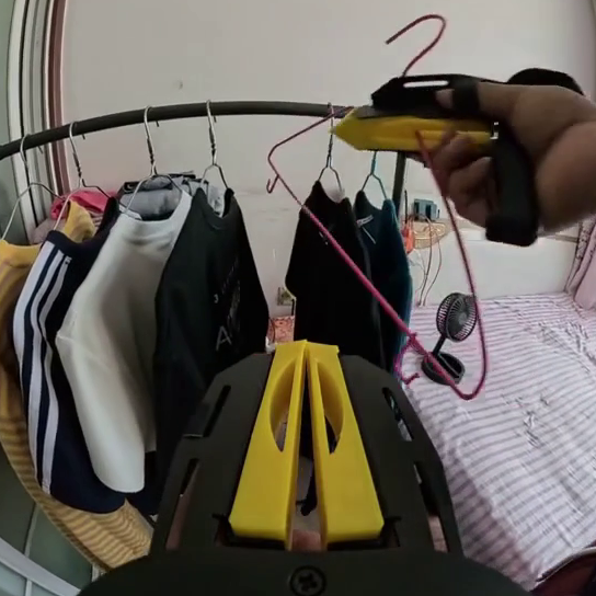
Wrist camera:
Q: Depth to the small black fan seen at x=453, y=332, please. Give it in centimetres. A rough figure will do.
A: Approximately 114 centimetres.
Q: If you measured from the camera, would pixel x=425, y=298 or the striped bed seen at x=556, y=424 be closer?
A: The striped bed seen at x=556, y=424.
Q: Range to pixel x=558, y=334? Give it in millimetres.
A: That's 1500 millimetres.
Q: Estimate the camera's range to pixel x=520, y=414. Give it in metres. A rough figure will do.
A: 1.01 metres or so.
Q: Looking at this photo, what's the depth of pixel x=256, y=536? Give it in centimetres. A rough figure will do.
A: Estimated at 5 centimetres.
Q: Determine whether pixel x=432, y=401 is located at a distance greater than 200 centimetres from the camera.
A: No
